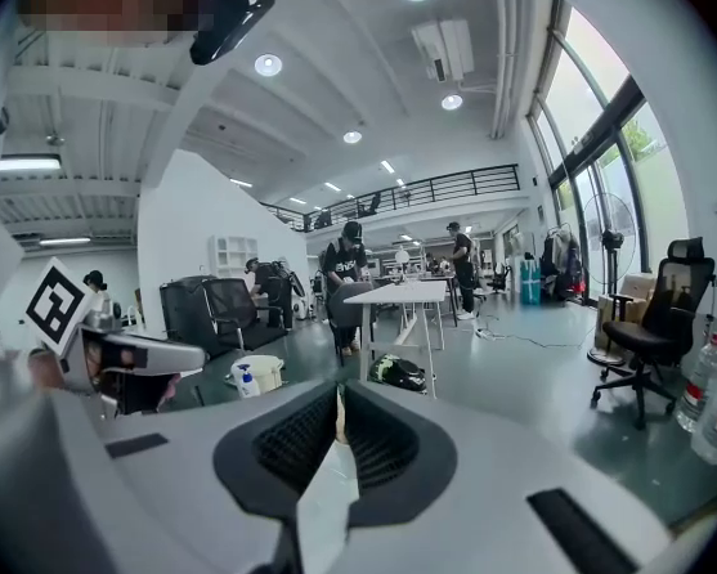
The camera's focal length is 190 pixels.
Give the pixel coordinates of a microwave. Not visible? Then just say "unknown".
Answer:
unknown
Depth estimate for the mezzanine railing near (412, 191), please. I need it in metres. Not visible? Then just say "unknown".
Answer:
5.89
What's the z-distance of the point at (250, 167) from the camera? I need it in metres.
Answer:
6.46
